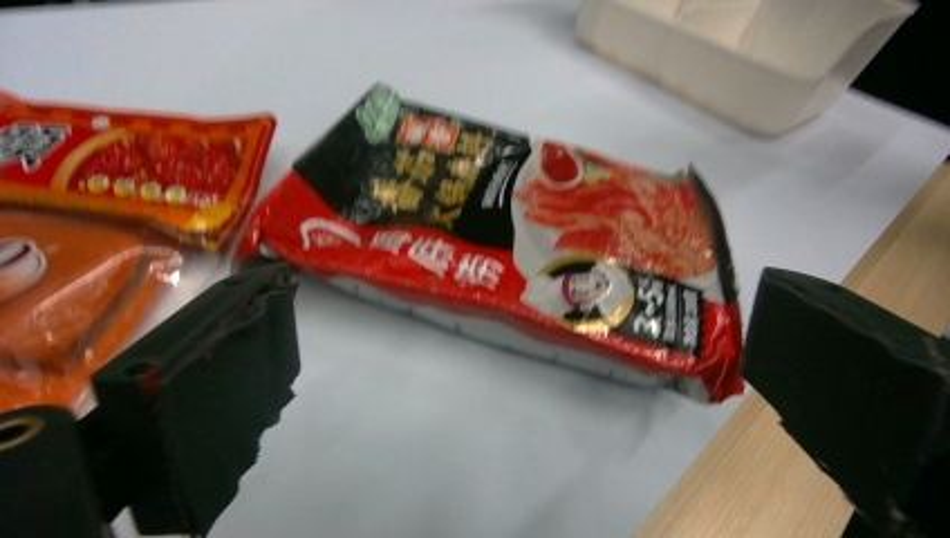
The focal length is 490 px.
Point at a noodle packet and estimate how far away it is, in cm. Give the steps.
Location: (505, 236)
Edges: (289, 174), (736, 299)
Size in the image = √((736 − 289)² + (299 − 174)²) = 464 px
True size ≈ 19.2 cm
Depth = focal length × true size ÷ size in the image = 490 × 19.2 ÷ 464 = 20.3 cm
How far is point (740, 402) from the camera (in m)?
0.203
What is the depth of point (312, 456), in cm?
15.9
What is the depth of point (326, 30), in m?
0.403
